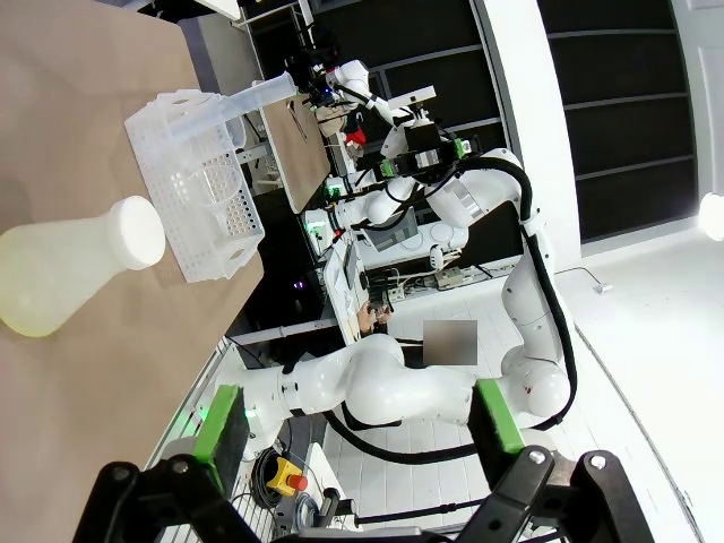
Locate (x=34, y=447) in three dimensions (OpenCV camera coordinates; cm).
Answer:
(-28.7, 14.8, 25.5)

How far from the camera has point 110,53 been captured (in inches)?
18.20

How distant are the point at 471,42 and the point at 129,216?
14.633 feet

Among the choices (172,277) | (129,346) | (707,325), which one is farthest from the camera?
(707,325)

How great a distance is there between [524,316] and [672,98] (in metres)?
5.163

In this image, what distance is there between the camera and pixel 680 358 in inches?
108.86

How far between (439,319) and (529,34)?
321.1cm

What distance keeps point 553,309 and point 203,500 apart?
2.390 feet

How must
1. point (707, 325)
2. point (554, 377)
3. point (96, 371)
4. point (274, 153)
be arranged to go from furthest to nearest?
point (707, 325), point (274, 153), point (554, 377), point (96, 371)

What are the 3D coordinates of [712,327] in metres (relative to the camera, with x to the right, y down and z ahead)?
(3.343, 0.462, 2.838)

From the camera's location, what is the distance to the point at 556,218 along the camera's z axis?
4392 mm

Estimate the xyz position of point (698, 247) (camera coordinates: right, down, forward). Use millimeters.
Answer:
(4288, -403, 3919)

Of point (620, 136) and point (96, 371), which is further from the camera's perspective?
point (620, 136)

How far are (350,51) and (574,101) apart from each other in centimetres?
252.4

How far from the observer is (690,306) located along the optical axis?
320.1 centimetres

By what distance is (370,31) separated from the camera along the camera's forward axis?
376.3cm

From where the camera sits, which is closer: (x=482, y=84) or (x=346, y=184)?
(x=346, y=184)

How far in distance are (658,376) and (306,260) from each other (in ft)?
9.820

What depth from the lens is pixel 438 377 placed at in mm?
742

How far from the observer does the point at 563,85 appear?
3754 mm

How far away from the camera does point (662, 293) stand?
3546 mm

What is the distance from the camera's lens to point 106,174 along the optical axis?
0.443 m
